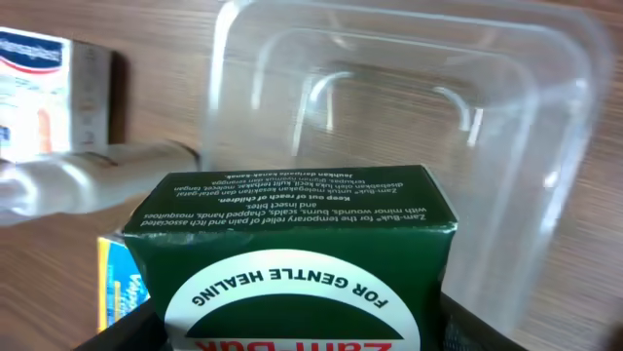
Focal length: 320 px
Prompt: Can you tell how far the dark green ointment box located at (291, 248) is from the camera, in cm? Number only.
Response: 6.1

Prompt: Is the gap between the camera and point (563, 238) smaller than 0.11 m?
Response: No.

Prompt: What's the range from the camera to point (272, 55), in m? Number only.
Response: 0.224

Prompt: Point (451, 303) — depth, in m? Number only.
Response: 0.072

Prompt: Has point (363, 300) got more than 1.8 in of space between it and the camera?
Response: Yes.

